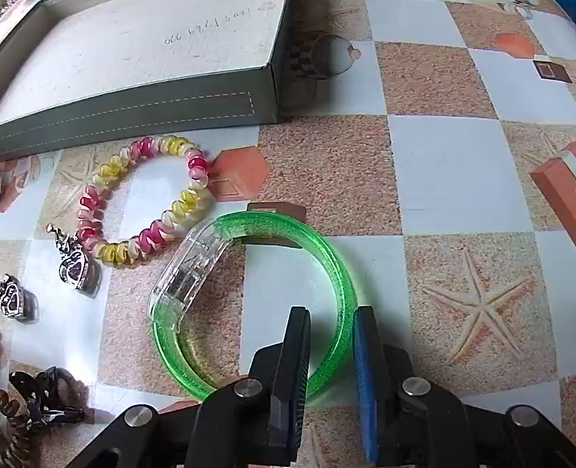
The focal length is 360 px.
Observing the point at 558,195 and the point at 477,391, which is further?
the point at 558,195

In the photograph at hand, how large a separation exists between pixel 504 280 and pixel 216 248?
11.7 centimetres

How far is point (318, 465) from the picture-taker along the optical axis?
0.107m

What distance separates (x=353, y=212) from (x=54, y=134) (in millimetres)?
177

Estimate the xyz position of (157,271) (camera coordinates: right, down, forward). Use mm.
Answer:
(-57, 16, 147)

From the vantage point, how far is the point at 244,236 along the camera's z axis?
14.8 cm

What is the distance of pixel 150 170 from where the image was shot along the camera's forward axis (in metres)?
0.171

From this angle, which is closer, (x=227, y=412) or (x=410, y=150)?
(x=227, y=412)

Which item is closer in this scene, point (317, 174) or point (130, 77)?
point (317, 174)

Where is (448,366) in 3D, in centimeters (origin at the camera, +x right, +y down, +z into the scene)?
(5.8, 4.9, 11.6)

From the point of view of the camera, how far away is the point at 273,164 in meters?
0.162

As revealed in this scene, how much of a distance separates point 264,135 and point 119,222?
0.271 feet

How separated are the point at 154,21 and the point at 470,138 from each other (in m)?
0.244

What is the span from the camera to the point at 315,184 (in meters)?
0.156

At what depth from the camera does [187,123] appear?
0.565 ft

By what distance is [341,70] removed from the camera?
0.611ft

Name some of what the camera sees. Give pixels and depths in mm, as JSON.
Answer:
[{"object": "tray", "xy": [274, 87], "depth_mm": 152}]

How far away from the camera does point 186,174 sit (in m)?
0.166
